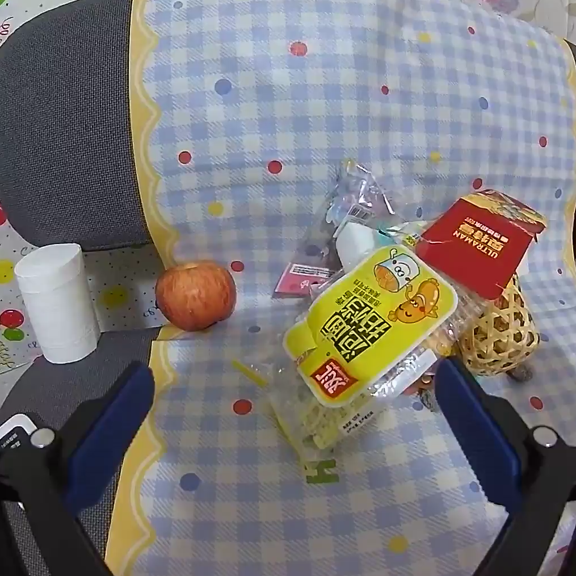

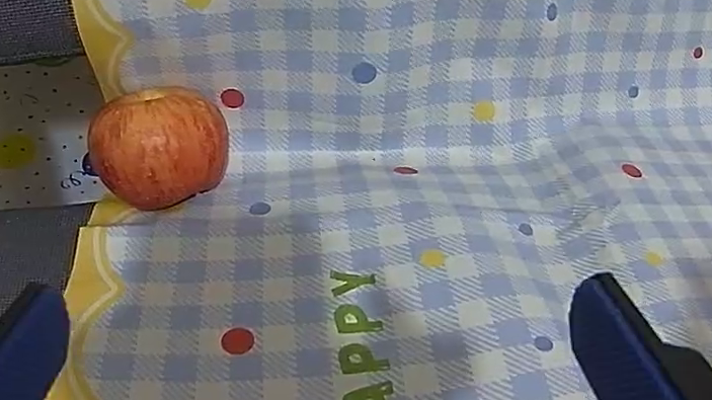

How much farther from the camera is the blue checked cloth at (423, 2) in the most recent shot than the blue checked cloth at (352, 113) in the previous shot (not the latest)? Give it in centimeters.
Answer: 5.5
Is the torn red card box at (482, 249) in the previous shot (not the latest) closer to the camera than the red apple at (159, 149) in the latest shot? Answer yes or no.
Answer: Yes
